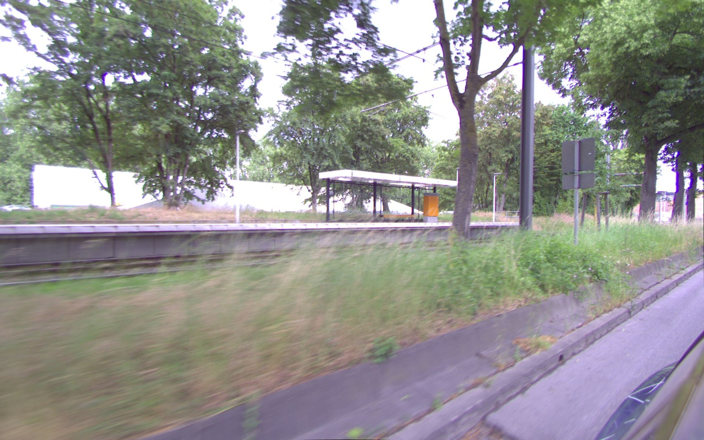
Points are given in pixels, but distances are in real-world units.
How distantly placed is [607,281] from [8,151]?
6951 cm

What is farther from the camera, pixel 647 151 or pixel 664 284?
pixel 647 151

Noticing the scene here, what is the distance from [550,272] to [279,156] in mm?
21695

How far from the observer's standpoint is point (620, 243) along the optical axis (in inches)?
356

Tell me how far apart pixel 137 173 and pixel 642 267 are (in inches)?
1004

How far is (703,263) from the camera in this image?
10.8 m

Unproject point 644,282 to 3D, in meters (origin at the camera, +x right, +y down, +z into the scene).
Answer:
(6.00, 1.29, 7.36)

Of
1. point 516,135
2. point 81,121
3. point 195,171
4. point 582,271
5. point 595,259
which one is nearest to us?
point 582,271

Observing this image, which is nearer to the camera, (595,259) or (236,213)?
(595,259)

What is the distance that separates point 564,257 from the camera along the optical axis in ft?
20.9

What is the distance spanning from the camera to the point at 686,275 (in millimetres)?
8782

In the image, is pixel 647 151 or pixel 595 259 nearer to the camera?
pixel 595 259

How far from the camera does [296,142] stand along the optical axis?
74.0 feet

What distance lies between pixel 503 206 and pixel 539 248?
1218 inches

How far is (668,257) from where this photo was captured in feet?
32.0

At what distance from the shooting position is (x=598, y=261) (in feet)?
22.1

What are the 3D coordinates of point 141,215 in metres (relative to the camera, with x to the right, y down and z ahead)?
(-8.62, -0.02, 15.25)

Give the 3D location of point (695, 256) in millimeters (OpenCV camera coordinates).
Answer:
(10541, 1185, 11039)

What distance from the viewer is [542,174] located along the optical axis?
38.7 metres

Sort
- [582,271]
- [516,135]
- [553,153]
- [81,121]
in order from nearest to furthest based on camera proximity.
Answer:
[582,271], [81,121], [516,135], [553,153]

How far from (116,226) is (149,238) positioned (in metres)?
1.39

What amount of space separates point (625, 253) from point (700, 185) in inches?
1165

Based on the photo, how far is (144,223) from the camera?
42.1ft
